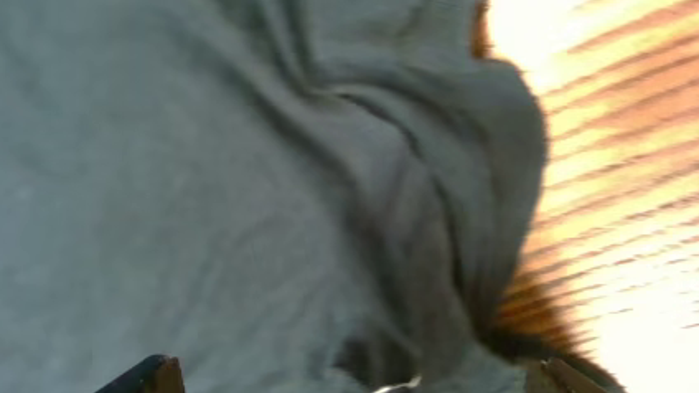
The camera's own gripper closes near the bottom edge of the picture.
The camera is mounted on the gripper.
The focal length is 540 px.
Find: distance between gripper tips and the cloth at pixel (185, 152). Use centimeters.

The distance separating the cloth at pixel (185, 152) from the fingertips is 10.8 centimetres.

